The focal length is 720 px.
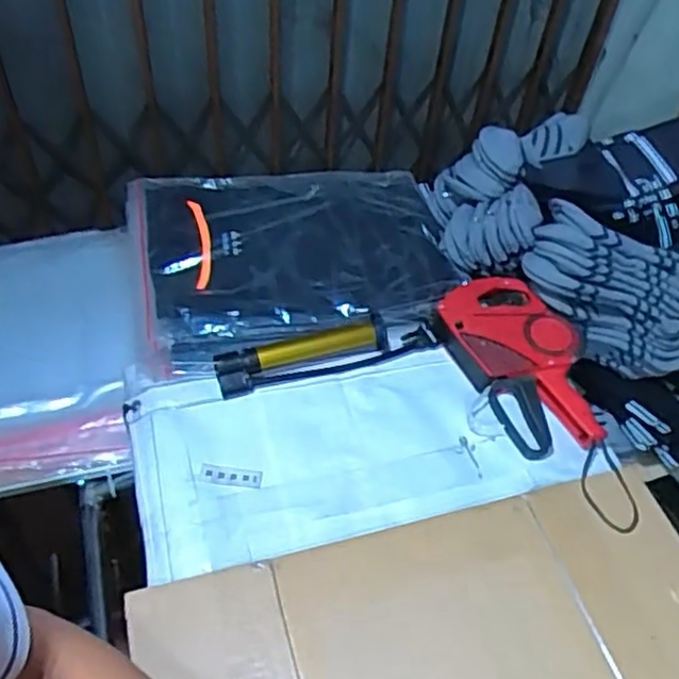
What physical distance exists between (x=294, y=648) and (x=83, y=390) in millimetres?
456

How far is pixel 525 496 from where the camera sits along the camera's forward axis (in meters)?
0.695

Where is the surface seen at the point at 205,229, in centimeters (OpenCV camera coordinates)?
(-16.5, -13.6, 88.7)

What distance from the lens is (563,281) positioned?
0.797 m

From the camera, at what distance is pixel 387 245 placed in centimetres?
89.0

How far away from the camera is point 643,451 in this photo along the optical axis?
0.876 m

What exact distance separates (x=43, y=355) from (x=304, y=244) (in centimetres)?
37.8

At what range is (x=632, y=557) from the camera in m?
0.654

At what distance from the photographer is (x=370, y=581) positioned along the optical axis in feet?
2.113

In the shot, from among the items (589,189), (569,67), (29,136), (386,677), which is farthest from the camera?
(569,67)

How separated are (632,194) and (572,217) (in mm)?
292

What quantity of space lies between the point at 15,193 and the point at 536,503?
63.18 inches

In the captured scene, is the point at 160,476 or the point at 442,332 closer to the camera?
the point at 160,476

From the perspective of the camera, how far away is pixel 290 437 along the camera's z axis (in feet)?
2.425

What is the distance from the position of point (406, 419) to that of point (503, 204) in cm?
29.0

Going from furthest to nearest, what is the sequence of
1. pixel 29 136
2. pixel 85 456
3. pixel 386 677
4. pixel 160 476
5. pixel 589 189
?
pixel 29 136
pixel 589 189
pixel 85 456
pixel 160 476
pixel 386 677

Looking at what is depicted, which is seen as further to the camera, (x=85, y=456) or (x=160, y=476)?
(x=85, y=456)

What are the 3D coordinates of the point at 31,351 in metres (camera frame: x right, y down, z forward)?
(-0.407, 0.016, 0.946)

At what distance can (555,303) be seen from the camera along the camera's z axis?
82.6cm

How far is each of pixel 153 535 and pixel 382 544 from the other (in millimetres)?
212

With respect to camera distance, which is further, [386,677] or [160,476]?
[160,476]

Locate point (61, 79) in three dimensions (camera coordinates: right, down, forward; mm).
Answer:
(-598, -559, 1540)

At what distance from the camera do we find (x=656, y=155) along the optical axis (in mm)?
1044
